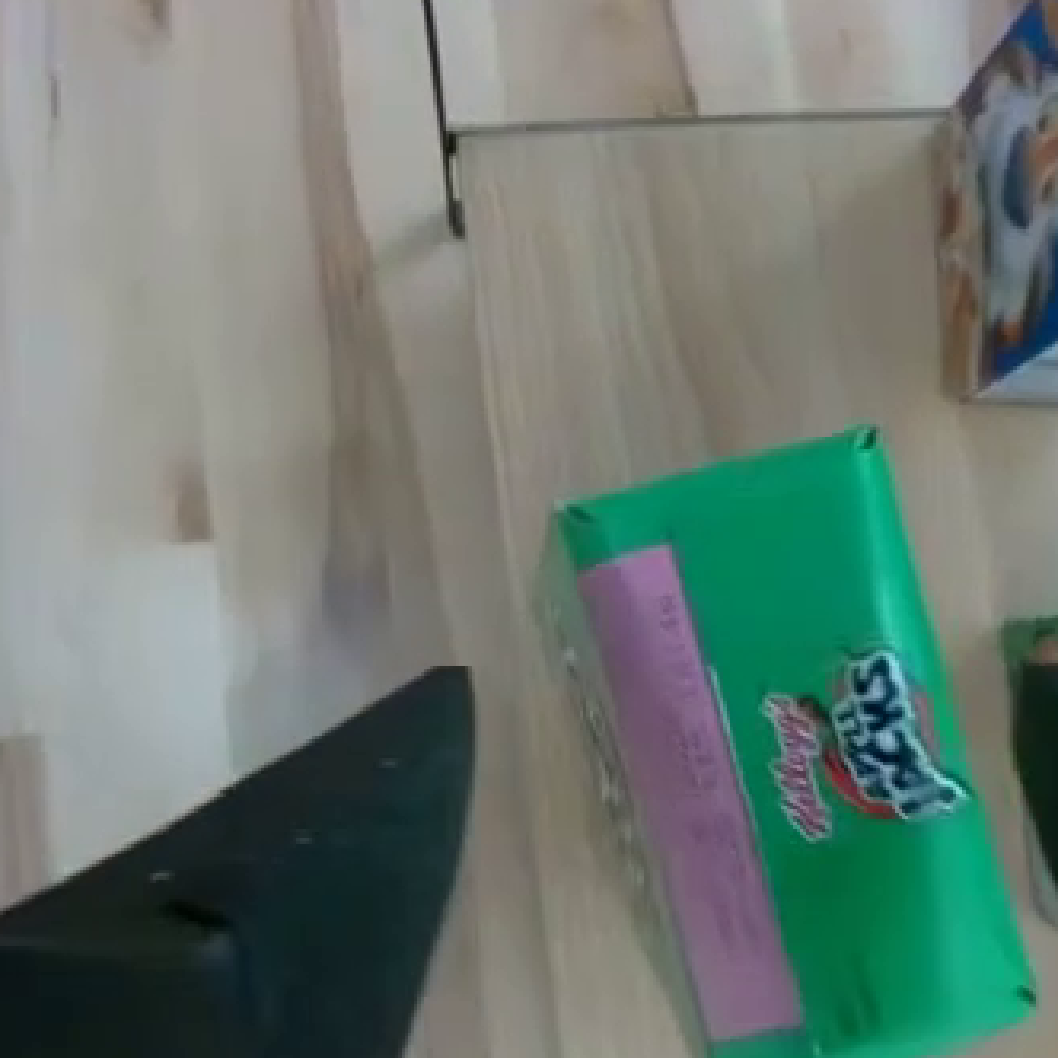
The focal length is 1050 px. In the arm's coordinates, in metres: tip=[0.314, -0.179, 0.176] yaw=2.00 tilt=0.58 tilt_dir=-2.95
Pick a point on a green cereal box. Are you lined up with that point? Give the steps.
Green cereal box: at (782, 766)
Where the gripper would land: (747, 731)
Offset right in the picture ≈ 0.004 m
Offset up in the picture ≈ -0.004 m
Picture right, in the arm's axes = (cos(yaw), sin(yaw)) = (cos(2.00), sin(2.00)) = (-0.416, 0.909)
Picture up, in the arm's axes = (-sin(yaw), cos(yaw)) = (-0.909, -0.416)
Move = offset right × picture right + offset up × picture up = 0.004 × (-0.416, 0.909) + (-0.004) × (-0.909, -0.416) = (0.002, 0.005) m
Goal = tip + move = (0.314, -0.179) + (0.002, 0.005) = (0.316, -0.174) m
Length of the move = √(0.002² + 0.005²) = 0.005 m
Lined up (within 0.02 m)? 0.005 < 0.02, so yes
